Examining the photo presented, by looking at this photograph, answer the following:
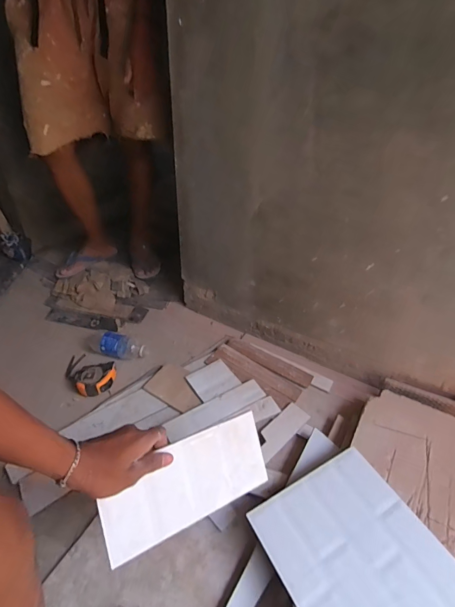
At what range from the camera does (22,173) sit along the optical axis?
1.315 meters

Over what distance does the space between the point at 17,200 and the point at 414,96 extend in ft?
4.562

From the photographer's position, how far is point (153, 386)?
84.6 cm

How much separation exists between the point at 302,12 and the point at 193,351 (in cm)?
76.7

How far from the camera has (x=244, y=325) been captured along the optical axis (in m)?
1.020

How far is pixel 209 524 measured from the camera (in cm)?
63.1

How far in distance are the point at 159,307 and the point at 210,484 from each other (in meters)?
0.694

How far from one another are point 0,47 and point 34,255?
682mm

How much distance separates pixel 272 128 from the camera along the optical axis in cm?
68.0

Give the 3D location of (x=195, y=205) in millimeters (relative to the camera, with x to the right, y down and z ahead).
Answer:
(-80, -246, 862)

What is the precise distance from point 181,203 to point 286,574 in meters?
0.786

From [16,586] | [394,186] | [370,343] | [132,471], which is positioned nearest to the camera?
[16,586]

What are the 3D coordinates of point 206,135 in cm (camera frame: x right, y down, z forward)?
(-4.7, -37.3, 76.1)

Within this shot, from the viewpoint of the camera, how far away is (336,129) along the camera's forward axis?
62.3cm

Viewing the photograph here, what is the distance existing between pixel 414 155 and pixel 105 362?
82.8 cm

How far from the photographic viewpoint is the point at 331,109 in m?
0.610

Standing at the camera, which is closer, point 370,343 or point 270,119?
point 270,119

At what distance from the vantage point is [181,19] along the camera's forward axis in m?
0.656

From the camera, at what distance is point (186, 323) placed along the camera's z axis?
3.508ft

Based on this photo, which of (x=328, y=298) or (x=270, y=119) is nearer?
(x=270, y=119)

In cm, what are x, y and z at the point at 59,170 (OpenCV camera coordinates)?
(-47.8, -37.8, 98.0)

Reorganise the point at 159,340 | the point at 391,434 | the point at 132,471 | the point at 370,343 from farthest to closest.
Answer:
the point at 159,340
the point at 370,343
the point at 391,434
the point at 132,471

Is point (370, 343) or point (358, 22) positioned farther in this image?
point (370, 343)
